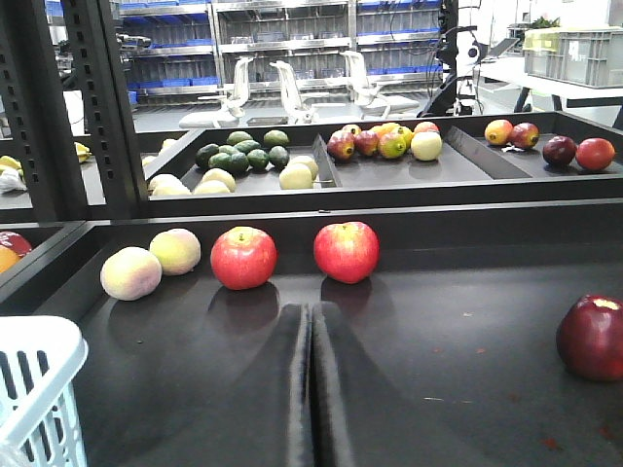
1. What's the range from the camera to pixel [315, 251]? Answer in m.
roughly 0.726 meters
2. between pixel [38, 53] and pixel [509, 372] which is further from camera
pixel [38, 53]
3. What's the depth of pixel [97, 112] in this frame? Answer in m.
roughly 0.789 meters
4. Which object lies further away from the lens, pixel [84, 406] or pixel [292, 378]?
pixel [84, 406]
